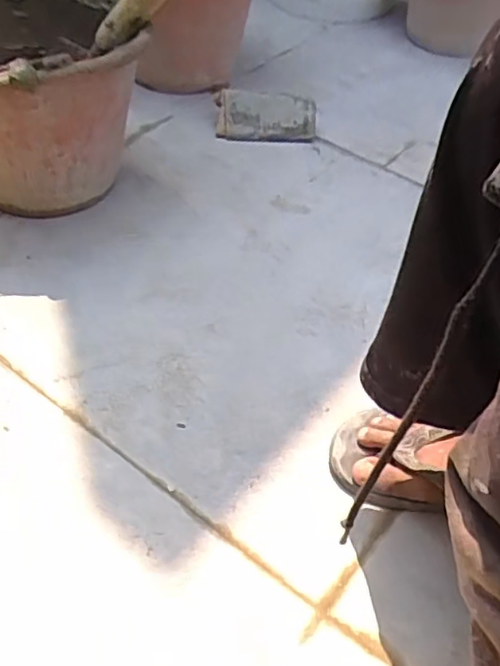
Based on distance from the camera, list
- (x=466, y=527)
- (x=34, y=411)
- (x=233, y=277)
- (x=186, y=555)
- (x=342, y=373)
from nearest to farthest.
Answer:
(x=466, y=527) → (x=186, y=555) → (x=34, y=411) → (x=342, y=373) → (x=233, y=277)

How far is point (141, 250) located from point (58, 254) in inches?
3.92

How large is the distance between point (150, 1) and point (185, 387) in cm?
43.4

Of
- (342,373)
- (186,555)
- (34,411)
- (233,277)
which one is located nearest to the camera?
(186,555)

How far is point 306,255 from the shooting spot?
765 millimetres

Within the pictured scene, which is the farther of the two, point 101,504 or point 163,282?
point 163,282

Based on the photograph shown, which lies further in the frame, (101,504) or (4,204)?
(4,204)

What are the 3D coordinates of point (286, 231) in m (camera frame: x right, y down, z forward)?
(0.046, -0.129, 0.797)

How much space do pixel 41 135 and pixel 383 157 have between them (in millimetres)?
509

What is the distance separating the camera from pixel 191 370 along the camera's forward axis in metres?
0.62

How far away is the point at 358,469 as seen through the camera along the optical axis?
0.54 meters

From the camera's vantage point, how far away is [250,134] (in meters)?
0.92

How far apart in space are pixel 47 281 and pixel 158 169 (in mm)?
249

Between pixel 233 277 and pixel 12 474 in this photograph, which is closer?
pixel 12 474

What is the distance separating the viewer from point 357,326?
0.70 meters

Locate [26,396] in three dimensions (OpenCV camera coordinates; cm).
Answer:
(-22.4, 6.4, 58.0)

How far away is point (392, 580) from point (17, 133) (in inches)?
23.59

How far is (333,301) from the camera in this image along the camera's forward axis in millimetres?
720

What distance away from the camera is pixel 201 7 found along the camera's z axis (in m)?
0.87

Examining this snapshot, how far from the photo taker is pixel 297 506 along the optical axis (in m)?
0.53

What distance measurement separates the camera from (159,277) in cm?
71.2

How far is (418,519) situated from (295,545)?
0.11 meters

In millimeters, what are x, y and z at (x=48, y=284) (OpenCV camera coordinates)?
(-233, -55, 683)
